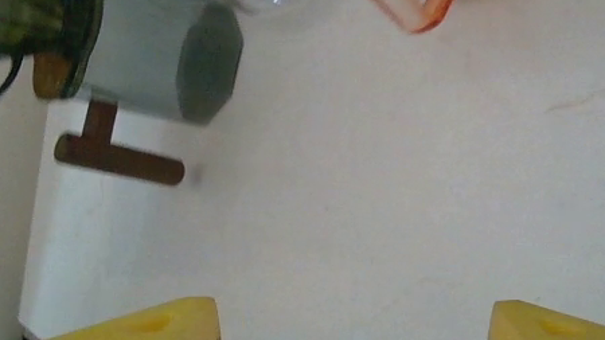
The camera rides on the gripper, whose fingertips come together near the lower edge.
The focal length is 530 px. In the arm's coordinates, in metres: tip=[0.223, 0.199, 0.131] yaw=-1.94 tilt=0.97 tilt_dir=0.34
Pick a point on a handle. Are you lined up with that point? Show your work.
Handle: pixel (417, 15)
Going straight down, the gripper lands at: (600, 289)
Error right in the image ≈ -0.037 m
Error up in the image ≈ 0.096 m
Image right, in the arm's axes = (cos(yaw), sin(yaw)) = (cos(-1.94), sin(-1.94)) = (-0.361, -0.933)
Image up, in the arm's axes = (-sin(yaw), cos(yaw)) = (0.933, -0.361)
Move = error right · image right + error up · image up = -0.037 · (-0.361, -0.933) + 0.096 · (0.933, -0.361) = (0.103, 0.000) m
New position = tip + move = (0.223, 0.199) + (0.103, 0.000) = (0.326, 0.199) m
Distance to move = √(0.103² + 0.000²) = 0.103 m
Lined up (within 0.02 m)? 0.103 ≥ 0.02, so no
